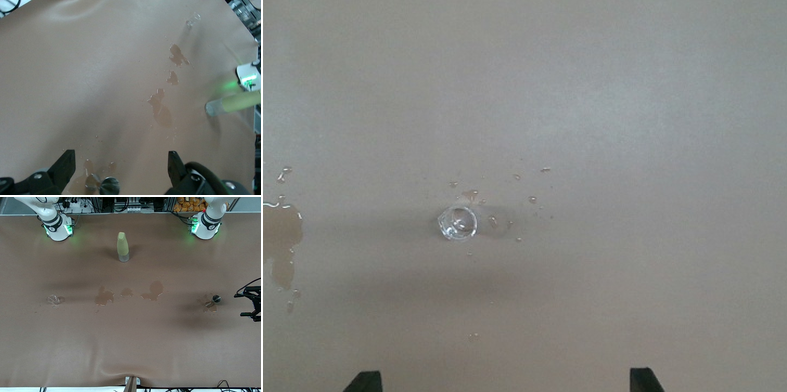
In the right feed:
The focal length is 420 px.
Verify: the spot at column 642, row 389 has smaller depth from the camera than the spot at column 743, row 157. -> Yes
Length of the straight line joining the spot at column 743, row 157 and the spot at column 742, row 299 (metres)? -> 0.223 m
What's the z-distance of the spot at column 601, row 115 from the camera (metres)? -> 0.621 m
